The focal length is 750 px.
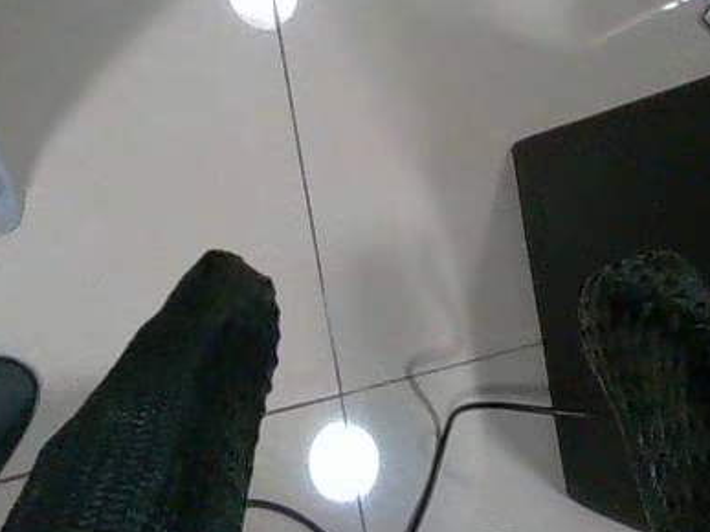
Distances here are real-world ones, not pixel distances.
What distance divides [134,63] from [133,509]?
2.223 ft

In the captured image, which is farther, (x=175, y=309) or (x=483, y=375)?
(x=483, y=375)

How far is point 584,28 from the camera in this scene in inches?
34.21

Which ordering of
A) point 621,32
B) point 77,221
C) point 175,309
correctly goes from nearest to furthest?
point 175,309 < point 77,221 < point 621,32

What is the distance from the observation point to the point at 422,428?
767mm

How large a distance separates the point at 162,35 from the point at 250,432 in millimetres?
663

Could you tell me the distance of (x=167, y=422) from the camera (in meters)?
0.07

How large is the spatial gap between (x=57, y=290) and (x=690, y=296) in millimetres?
641

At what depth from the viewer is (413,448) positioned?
0.76 meters

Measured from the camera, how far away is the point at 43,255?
0.65m

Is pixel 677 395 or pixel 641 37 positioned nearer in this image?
pixel 677 395

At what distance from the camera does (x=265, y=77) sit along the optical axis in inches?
28.47

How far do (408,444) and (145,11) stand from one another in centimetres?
49.7

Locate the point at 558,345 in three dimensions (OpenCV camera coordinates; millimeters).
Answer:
(223, 87, 805)

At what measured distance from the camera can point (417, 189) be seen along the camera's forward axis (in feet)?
2.56

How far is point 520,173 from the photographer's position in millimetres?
830

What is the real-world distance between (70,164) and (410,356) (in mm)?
378

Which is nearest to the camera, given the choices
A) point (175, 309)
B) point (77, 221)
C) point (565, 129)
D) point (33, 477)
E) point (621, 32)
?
point (33, 477)

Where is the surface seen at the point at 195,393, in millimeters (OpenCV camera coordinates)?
(-15, 12, 70)

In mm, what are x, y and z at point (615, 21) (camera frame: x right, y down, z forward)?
(320, -301, 883)

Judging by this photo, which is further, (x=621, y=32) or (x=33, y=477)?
(x=621, y=32)

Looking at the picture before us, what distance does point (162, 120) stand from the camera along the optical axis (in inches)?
27.00
